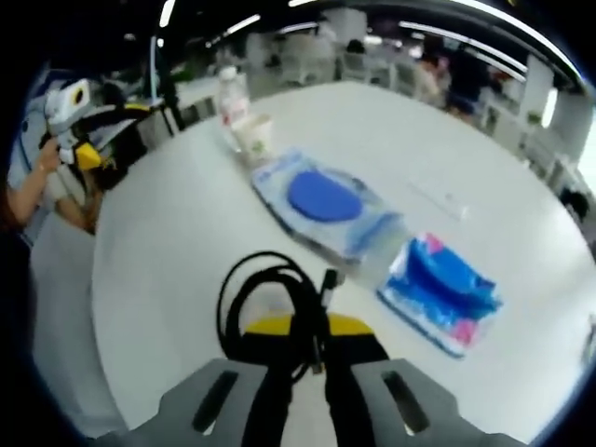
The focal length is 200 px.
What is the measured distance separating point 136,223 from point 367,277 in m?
0.393

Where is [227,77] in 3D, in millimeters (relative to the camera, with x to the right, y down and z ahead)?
(-137, -260, 252)

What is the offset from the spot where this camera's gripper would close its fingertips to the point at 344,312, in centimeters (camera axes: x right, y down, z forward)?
(2.5, 2.6, 4.6)

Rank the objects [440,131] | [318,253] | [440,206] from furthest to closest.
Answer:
[440,131] → [440,206] → [318,253]

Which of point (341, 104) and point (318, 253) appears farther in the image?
point (341, 104)

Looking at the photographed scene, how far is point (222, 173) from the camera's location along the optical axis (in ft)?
1.074

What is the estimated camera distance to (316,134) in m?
0.393

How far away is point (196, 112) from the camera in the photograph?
1.899 metres

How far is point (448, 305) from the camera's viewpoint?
15.1cm

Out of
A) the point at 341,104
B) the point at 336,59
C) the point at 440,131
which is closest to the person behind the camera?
the point at 440,131

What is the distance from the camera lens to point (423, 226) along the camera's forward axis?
0.751ft

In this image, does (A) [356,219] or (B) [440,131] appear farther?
(B) [440,131]

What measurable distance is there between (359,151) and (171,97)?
725 millimetres

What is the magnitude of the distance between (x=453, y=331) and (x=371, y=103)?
0.660 m

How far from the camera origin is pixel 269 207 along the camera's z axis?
0.868 feet

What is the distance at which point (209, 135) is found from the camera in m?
0.457

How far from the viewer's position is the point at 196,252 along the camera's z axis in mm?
225

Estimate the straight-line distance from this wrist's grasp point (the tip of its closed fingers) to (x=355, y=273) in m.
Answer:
0.081

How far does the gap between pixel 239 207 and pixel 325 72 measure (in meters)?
3.179

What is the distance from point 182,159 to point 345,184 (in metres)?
0.389

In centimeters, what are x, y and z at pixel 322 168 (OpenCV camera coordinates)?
(2.6, -9.3, 30.3)

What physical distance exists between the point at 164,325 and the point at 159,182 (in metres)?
0.316

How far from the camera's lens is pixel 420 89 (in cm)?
147.1

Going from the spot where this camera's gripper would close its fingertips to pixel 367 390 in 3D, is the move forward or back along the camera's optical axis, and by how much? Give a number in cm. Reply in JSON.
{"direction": "back", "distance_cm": 8.5}

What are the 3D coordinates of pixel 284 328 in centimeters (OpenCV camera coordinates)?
(-1.0, 4.9, 8.6)

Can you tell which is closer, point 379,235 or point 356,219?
point 379,235

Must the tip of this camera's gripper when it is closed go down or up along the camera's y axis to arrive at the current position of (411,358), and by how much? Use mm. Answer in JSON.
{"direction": "down", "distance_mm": 69}
